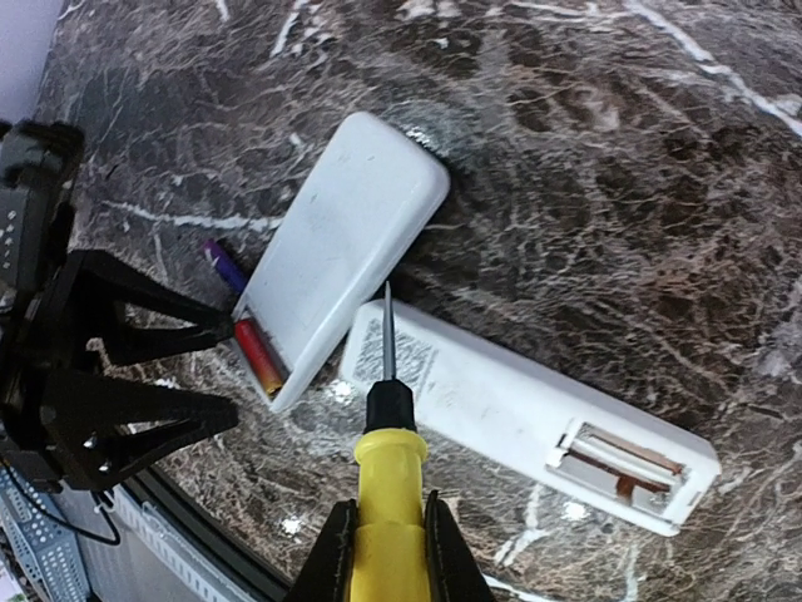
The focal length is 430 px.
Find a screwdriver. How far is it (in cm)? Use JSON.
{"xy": [389, 573], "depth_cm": 6.4}
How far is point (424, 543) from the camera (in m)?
0.075
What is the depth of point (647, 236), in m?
0.131
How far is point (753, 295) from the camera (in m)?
0.115
